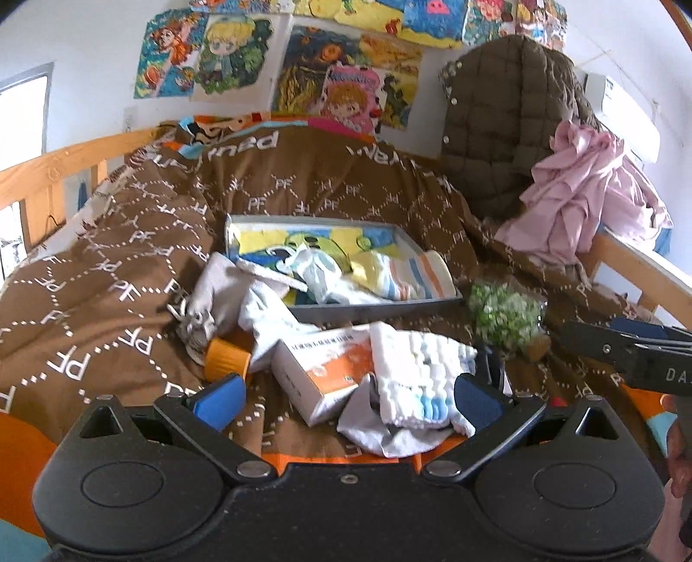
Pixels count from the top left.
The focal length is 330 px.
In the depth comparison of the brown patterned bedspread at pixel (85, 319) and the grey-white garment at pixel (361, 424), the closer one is the brown patterned bedspread.
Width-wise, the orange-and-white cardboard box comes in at 9.0 cm.
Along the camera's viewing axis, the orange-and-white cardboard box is 28.5 cm out.
